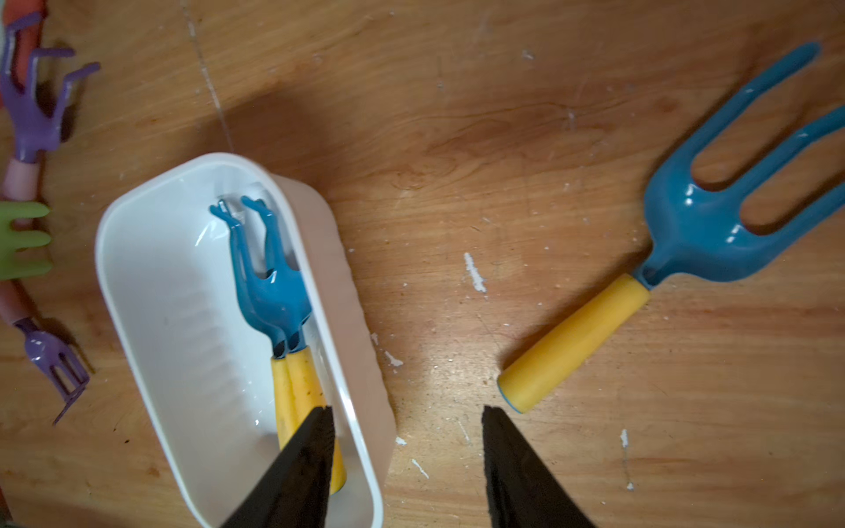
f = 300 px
left/right shift for the yellow handle at (576, 338) - Right: 3.8in
the shallow white plastic tub at (198, 356) horizontal offset from tool tip - Left: 7.1in
forward reach from the jaw tips to the yellow handle at (576, 338) - 3.0in
